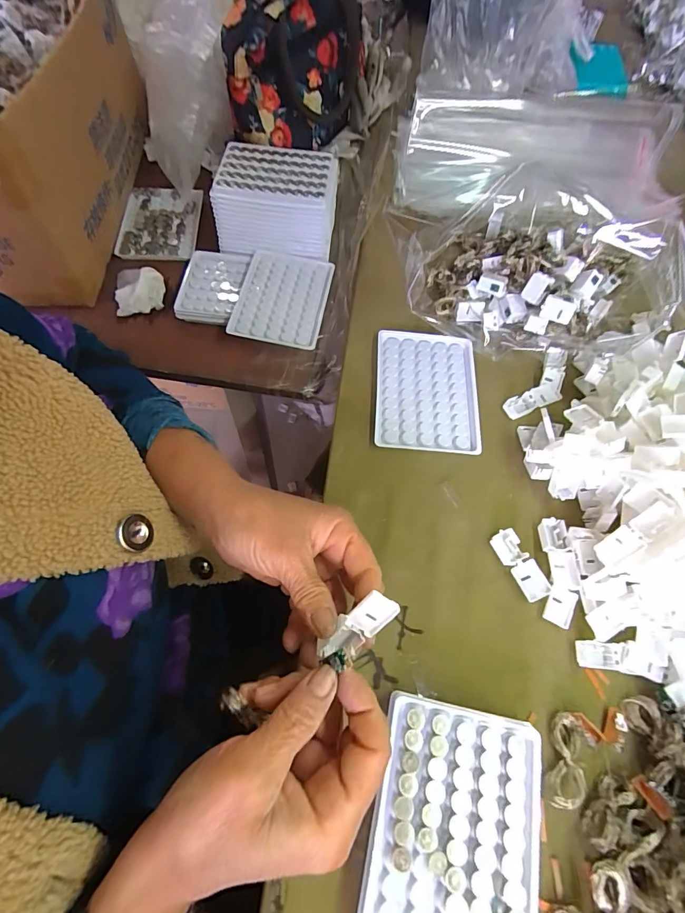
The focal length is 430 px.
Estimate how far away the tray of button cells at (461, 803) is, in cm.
24.9
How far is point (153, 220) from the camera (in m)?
0.525
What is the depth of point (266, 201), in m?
0.454
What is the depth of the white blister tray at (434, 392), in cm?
39.9
